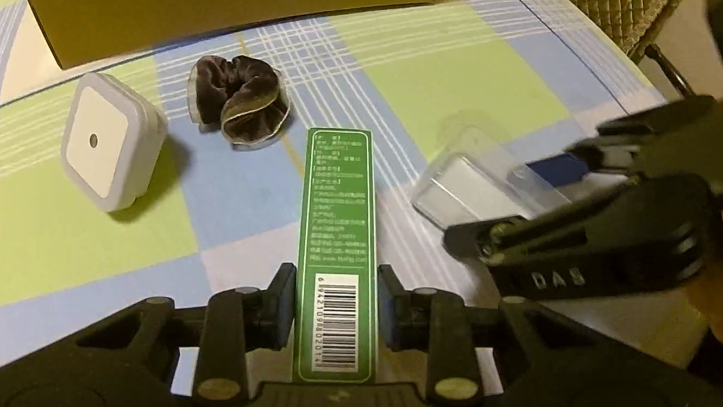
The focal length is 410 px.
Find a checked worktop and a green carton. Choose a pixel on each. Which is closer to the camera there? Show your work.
Checked worktop: at (463, 75), depth: about 30.1 cm
Green carton: at (335, 243), depth: about 14.8 cm
Compare the depths: 14.8 < 30.1
Closer to the camera: green carton
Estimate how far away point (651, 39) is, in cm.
63.0
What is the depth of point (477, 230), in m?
0.179
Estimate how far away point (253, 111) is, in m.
0.229
